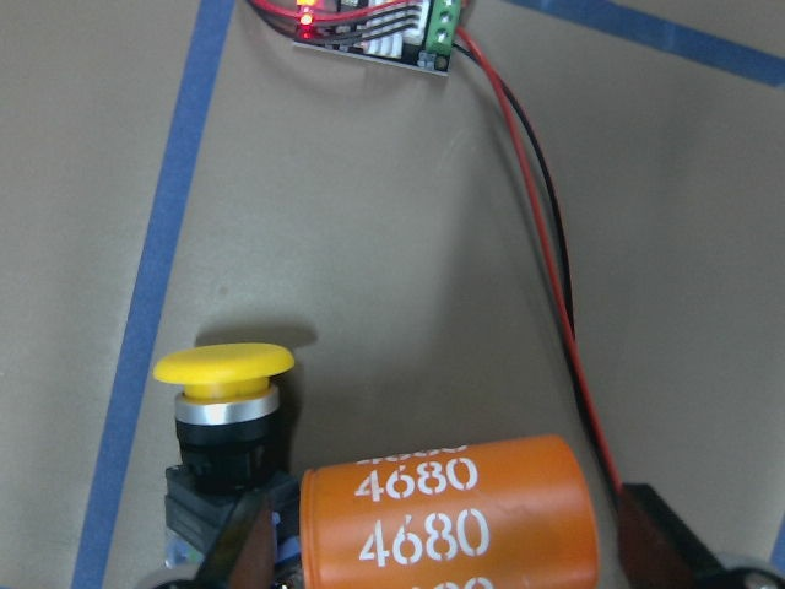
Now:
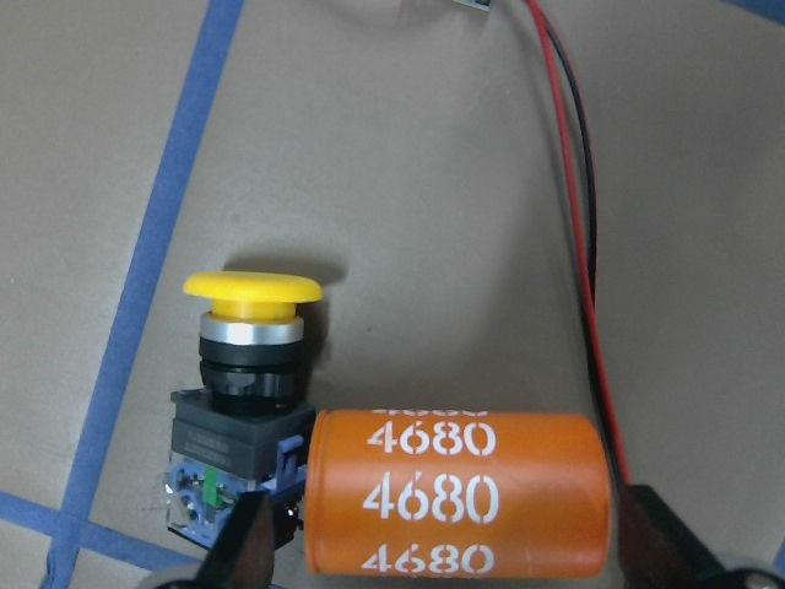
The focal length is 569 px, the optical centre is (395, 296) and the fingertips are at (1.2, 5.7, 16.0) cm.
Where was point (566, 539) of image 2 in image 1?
[558, 559]
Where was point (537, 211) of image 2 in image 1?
[511, 256]
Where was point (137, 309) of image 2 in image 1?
[132, 389]
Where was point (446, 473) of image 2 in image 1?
[435, 513]
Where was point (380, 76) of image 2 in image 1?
[352, 144]
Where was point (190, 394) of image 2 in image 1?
[181, 471]
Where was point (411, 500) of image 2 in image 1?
[405, 544]
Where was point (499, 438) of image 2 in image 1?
[481, 470]
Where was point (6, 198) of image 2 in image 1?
out of view
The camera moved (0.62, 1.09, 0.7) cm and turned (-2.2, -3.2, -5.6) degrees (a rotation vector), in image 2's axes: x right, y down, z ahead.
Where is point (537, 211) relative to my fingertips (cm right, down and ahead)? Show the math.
Same point in image 1: (511, 256)
Lens distortion: small
Without the rotation = (511, 256) rotated by (2.2, 3.2, 5.6) degrees = (549, 247)
Parallax in y = 247 − 211 = 36 px
Pixels from centre = 247 − 296 = -49 px
Depth = (focal length × move down − pixels from centre × move ahead) ÷ parallax = (569 × 1.09 − (-49) × 0.7) ÷ 36 = (620.21 − (-34.3)) ÷ 36 = 654.51 ÷ 36 = 18.2 cm
Right of the camera = (x − centre x) × depth ÷ focal length = (537 − 395) × 18.2 ÷ 569 = 4.5 cm
Down from the camera = (y − centre y) × depth ÷ focal length = (211 − 296) × 18.2 ÷ 569 = -2.7 cm
From the fingertips = (right, down, depth) − fingertips = (4.5, -2.7, 18.2) − (1.2, 5.7, 16.0) = (3.3, -8.4, 2.2) cm
Is that point where the fingertips would close? no
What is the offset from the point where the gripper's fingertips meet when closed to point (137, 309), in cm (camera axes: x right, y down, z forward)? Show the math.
Same point in image 1: (132, 389)
Lens distortion: small
Without the rotation = (132, 389) rotated by (2.2, 3.2, 5.6) degrees = (164, 341)
Parallax in y = 341 − 309 = 32 px
Pixels from centre = 341 − 296 = 45 px
Depth = (focal length × move down − pixels from centre × move ahead) ÷ parallax = (569 × 1.09 − 45 × 0.7) ÷ 32 = (620.21 − 31.5) ÷ 32 = 588.71 ÷ 32 = 18.4 cm
Right of the camera = (x − centre x) × depth ÷ focal length = (137 − 395) × 18.4 ÷ 569 = -8.3 cm
Down from the camera = (y − centre y) × depth ÷ focal length = (309 − 296) × 18.4 ÷ 569 = 0.4 cm
From the fingertips = (right, down, depth) − fingertips = (-8.3, 0.4, 18.4) − (1.2, 5.7, 16.0) = (-9.5, -5.3, 2.4) cm
Is that point where the fingertips would close? no
